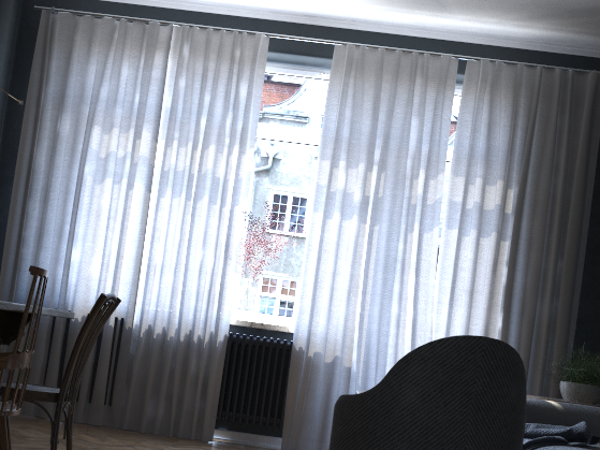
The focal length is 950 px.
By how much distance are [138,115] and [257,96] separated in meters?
0.81

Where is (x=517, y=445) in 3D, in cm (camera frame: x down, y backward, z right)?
(70, -301, 69)

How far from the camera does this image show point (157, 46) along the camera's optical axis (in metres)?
6.61

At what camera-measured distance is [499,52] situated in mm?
6750

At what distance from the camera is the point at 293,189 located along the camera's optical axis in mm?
6843

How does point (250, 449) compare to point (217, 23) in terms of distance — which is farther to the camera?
point (217, 23)

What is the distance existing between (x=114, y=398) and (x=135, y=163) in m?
1.59

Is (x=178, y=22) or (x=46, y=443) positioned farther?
(x=178, y=22)

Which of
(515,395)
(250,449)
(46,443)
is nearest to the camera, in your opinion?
(515,395)

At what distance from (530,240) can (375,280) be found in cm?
106

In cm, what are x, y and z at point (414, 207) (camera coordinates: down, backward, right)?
(-11, -638, 76)

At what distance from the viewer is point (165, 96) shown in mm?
6530

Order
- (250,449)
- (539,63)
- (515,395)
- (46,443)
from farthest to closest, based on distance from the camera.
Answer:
(539,63)
(250,449)
(46,443)
(515,395)

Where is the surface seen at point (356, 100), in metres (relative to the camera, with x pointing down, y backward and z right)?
(-0.83, -6.48, 0.38)

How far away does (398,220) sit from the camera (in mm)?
6365

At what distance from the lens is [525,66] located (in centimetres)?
655

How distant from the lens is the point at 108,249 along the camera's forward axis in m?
6.40

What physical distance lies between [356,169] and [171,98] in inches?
53.3

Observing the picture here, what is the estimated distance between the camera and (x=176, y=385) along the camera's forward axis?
20.5 feet

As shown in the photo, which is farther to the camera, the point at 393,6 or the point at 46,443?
the point at 393,6

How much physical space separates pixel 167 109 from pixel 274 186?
0.94m

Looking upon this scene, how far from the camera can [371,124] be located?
647cm

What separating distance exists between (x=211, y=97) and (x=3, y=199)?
5.37 feet
